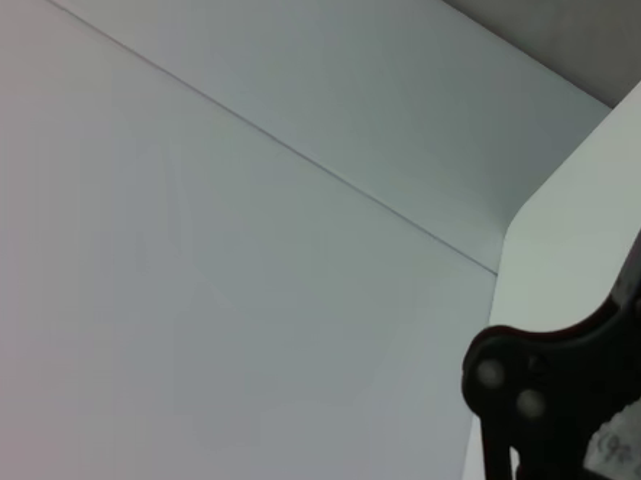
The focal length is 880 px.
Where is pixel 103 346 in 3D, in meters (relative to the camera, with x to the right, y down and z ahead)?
(-0.125, 0.061, 0.513)

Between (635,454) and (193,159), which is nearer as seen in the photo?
(635,454)

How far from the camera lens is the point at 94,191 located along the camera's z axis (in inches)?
22.60

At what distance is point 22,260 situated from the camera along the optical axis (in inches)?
20.58

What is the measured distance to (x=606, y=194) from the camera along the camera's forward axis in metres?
0.60

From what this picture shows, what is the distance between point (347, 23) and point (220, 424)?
0.43 metres

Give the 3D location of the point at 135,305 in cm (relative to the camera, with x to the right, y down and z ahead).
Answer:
(-11.2, 4.0, 53.7)

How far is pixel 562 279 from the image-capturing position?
58.9 centimetres

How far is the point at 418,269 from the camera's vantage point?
659 millimetres

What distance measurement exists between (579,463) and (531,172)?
0.66 meters

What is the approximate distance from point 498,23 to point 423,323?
1.306 feet

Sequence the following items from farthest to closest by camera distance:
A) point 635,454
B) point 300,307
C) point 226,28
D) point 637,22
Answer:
1. point 637,22
2. point 226,28
3. point 300,307
4. point 635,454

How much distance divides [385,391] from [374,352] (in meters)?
0.03

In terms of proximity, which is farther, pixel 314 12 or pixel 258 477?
pixel 314 12

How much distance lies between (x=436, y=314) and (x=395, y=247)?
0.195ft

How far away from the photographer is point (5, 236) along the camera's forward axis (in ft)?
1.73

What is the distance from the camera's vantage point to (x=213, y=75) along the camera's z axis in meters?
0.69

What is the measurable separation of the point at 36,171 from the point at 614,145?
406 millimetres

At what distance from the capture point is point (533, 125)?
0.83m

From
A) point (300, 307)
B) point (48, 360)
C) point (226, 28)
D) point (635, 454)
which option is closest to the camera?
point (635, 454)

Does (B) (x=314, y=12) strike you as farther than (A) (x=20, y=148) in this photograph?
Yes

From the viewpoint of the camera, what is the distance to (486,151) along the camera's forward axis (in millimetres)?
782

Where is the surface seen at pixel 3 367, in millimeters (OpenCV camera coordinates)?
(-170, 69, 481)
